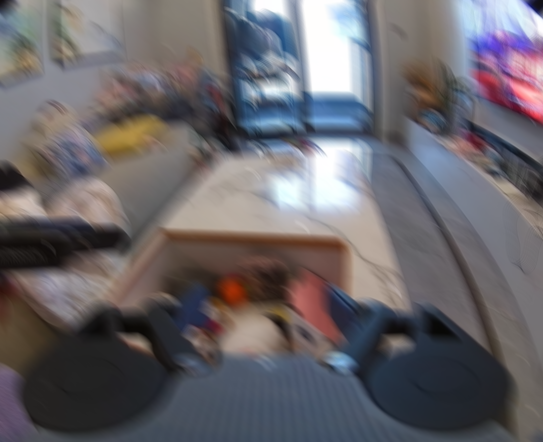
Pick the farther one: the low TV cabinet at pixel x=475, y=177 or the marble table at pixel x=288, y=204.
the low TV cabinet
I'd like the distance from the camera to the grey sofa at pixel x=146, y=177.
1.177 metres
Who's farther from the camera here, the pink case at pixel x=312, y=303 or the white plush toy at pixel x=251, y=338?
the pink case
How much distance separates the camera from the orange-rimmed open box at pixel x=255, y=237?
0.374 metres
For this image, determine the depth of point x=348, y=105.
2.623 metres
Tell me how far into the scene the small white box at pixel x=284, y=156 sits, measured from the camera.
0.937 metres
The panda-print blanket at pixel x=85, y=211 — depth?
0.801 metres
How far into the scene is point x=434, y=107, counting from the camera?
1.650 metres
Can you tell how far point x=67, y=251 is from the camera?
0.119 metres
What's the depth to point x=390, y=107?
2.274 metres
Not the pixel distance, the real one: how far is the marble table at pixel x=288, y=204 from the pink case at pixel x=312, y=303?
0.374 metres
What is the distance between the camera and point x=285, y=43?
2.575 metres
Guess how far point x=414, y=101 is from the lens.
1.785 metres
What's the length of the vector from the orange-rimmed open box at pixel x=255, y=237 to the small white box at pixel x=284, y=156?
0.638 metres
